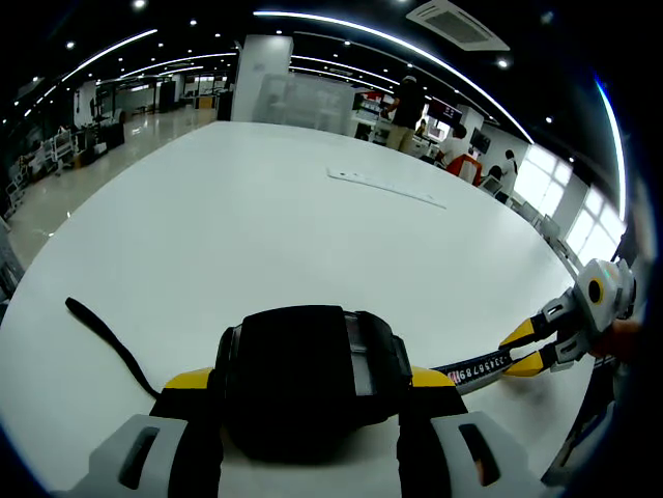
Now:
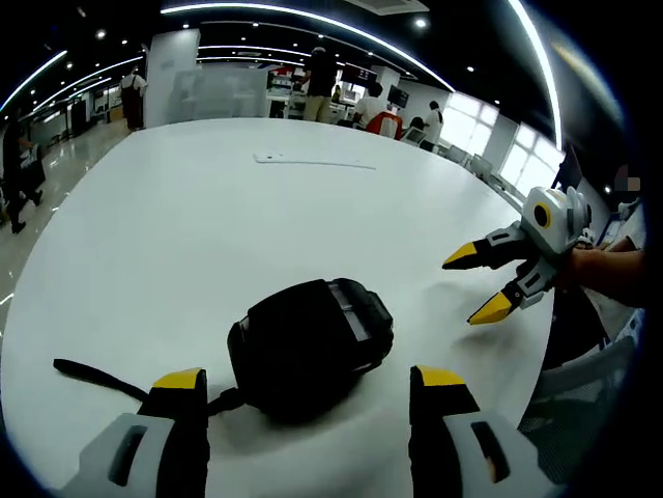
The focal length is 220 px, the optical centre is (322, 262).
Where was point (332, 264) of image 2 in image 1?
[374, 294]
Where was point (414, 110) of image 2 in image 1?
[494, 158]
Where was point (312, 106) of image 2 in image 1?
[396, 135]
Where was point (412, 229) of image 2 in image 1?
[468, 279]
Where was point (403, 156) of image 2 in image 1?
[475, 201]
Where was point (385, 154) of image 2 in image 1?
[458, 195]
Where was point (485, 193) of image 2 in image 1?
[548, 257]
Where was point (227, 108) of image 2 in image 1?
[312, 119]
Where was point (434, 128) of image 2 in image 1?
[509, 178]
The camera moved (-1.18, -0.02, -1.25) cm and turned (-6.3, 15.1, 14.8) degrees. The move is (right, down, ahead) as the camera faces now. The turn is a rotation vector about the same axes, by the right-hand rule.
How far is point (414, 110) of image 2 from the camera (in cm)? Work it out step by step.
In image 1: (494, 158)
Lens distortion: too large to triangulate
Depth by eye ≈ 454.1 cm
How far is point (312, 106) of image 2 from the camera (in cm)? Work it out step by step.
In image 1: (396, 135)
Lens distortion: too large to triangulate
Depth by eye ≈ 219.1 cm
